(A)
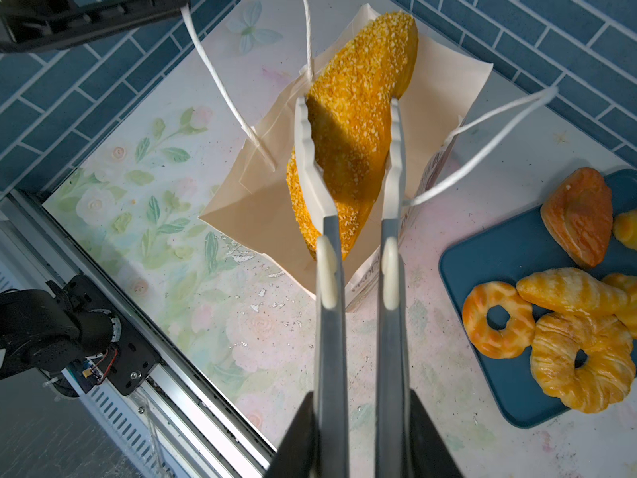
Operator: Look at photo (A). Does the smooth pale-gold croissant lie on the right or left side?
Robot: right
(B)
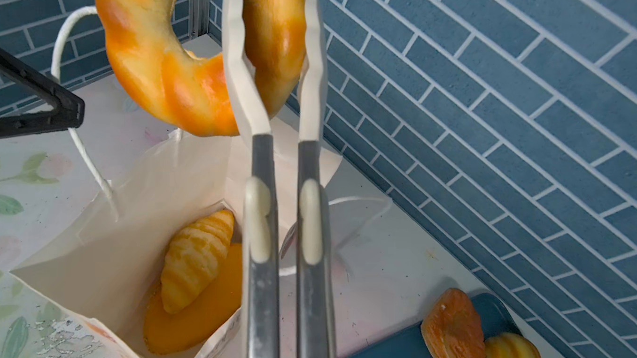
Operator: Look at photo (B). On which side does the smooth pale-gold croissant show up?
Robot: left
